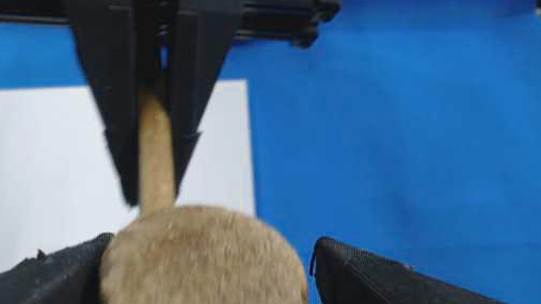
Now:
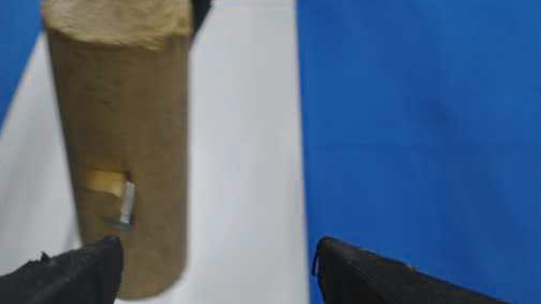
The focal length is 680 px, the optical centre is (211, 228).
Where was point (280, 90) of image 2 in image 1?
[233, 191]
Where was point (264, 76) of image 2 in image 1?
[215, 174]
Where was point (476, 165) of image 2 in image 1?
[447, 274]
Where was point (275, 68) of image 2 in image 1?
[228, 165]
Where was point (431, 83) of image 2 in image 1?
[394, 176]
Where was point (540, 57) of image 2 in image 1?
[507, 140]
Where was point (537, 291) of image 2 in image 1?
out of view
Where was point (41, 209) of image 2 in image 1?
out of view
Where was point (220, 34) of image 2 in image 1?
hidden
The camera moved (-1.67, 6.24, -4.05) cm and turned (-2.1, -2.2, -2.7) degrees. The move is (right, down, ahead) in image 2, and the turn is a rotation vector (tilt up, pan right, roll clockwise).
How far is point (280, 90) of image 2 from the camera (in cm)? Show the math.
Same point in image 1: (233, 191)
Lens distortion: small
Corrected for the turn = (233, 191) rotated by (2.1, 2.2, 2.7) degrees = (262, 168)
Disparity in y = 168 - 90 = 78 px
Pixels from centre = 168 - 228 = -60 px
Depth = (focal length * move down - pixels from centre * move ahead) / disparity = (680 * 6.24 - (-60) * (-4.05)) / 78 = (4243.2 - 243) / 78 = 4000.2 / 78 = 51.3 cm
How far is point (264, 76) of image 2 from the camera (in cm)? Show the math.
Same point in image 1: (215, 174)
Lens distortion: small
Corrected for the turn = (215, 174) rotated by (2.1, 2.2, 2.7) degrees = (244, 150)
Disparity in y = 150 - 76 = 74 px
Pixels from centre = 150 - 228 = -78 px
Depth = (focal length * move down - pixels from centre * move ahead) / disparity = (680 * 6.24 - (-78) * (-4.05)) / 74 = (4243.2 - 315.9) / 74 = 3927.3 / 74 = 53.1 cm
